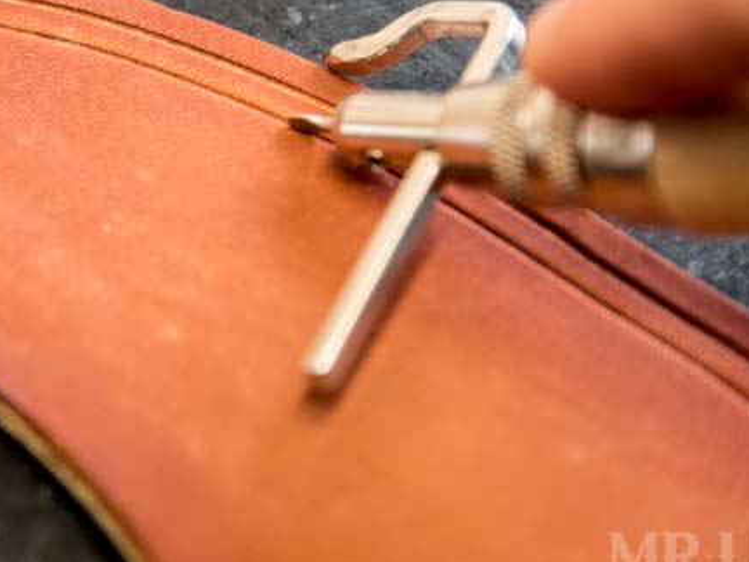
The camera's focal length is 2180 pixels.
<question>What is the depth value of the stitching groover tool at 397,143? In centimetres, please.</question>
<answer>~20.4 centimetres</answer>
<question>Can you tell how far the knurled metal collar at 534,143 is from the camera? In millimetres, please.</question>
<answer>~190 millimetres</answer>
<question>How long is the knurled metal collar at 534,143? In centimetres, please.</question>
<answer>~1.2 centimetres</answer>
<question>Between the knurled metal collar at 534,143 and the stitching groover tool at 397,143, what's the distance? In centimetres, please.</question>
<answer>~1.8 centimetres</answer>
